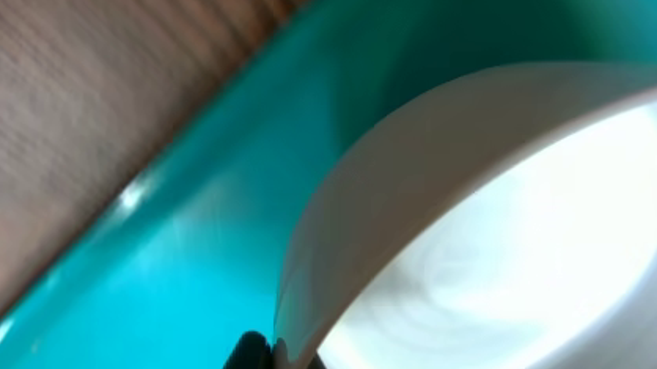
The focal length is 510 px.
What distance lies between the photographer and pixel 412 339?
132 millimetres

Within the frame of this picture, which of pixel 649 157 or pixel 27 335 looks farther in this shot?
pixel 27 335

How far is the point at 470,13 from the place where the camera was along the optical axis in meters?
0.126

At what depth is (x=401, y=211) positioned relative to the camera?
0.076m

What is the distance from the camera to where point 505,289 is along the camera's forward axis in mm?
133

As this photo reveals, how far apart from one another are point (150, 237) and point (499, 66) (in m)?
0.108

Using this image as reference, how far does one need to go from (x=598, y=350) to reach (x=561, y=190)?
0.043m

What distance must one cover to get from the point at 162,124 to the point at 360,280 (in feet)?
0.288

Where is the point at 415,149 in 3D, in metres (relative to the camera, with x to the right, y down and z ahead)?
(0.014, -0.006, 0.087)

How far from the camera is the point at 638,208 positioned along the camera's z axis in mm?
123

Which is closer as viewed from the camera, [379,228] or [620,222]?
[379,228]

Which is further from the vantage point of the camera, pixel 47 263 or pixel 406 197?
pixel 47 263

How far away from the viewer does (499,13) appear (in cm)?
12.6

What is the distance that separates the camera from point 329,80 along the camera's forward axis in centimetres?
13.1

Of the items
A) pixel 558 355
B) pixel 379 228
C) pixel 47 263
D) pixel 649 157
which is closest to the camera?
pixel 379 228

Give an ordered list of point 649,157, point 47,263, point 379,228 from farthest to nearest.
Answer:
point 47,263, point 649,157, point 379,228

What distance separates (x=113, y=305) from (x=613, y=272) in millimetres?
146

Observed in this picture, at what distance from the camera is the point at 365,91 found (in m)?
0.134

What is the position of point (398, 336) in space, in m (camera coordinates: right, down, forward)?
(0.017, 0.038, 0.131)

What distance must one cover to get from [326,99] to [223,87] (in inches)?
1.06

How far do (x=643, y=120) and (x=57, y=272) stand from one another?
16.5 cm

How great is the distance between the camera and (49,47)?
122 mm

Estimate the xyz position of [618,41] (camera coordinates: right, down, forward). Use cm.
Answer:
(7.1, -3.6, 13.3)
